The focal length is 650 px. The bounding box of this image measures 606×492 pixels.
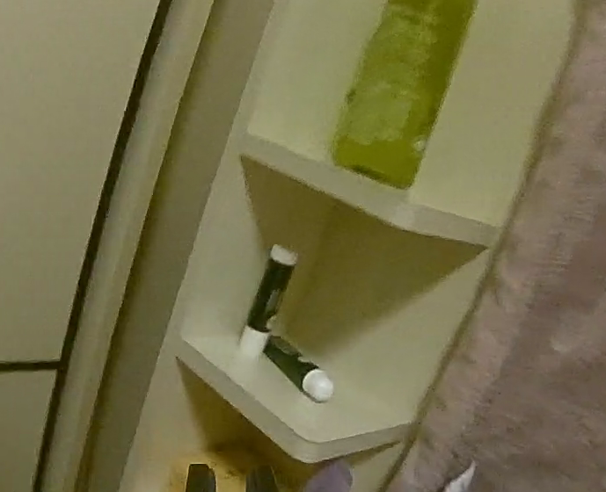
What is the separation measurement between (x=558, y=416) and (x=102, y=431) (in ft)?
1.400

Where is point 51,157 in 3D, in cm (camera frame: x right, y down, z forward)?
(-18.4, -6.9, 46.1)

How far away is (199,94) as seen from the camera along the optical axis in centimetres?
52.5

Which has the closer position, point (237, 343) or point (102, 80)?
point (237, 343)

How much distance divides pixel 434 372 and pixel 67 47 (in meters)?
0.333

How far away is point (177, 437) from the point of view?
42.3 centimetres

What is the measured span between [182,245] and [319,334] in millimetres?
164

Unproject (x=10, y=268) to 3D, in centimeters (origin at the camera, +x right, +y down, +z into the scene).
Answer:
(-22.5, 1.4, 47.3)

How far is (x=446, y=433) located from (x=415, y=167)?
5.90 inches

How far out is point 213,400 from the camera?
0.430 meters

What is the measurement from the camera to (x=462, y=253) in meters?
0.383

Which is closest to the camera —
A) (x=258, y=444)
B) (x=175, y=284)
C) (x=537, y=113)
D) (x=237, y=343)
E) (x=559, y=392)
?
(x=559, y=392)

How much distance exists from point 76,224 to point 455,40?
1.035 ft

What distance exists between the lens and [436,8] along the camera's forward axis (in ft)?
1.139

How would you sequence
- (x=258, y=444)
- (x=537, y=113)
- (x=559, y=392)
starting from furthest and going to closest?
(x=258, y=444) → (x=537, y=113) → (x=559, y=392)

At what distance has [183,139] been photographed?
0.530 m

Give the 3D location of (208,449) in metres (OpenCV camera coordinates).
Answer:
(-0.065, 0.143, 0.445)

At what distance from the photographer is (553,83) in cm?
35.7

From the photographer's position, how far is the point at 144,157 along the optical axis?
19.53 inches

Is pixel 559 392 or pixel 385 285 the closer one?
pixel 559 392

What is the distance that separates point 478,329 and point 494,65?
0.157m

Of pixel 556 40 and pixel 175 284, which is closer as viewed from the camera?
pixel 556 40

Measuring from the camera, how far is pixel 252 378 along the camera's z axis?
0.371 m
